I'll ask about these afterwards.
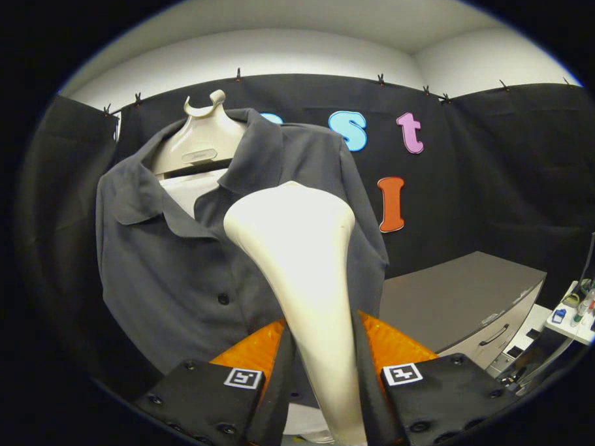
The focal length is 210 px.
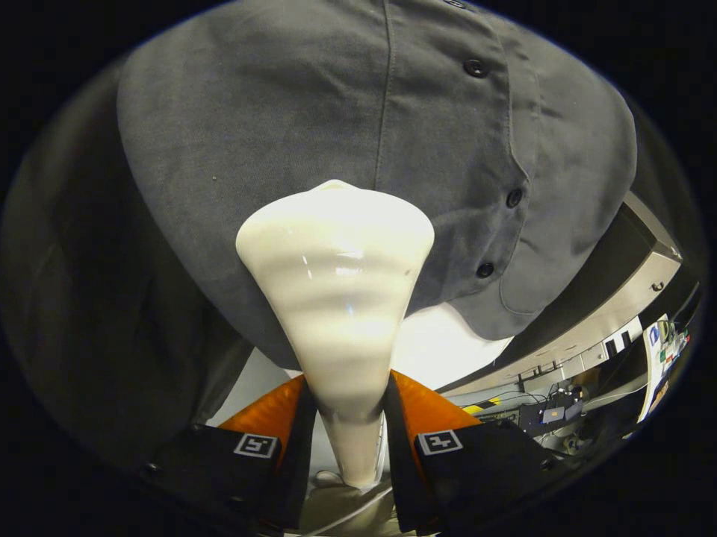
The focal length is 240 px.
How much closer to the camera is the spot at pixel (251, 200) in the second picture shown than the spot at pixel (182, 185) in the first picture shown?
13.9 cm
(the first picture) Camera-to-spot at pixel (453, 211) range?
119.1 cm
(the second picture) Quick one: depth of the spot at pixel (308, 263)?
11.3 cm
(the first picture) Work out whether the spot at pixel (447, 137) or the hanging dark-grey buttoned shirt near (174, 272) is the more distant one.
the spot at pixel (447, 137)
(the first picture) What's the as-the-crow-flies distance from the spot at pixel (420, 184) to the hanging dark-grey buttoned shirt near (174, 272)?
130.2 cm
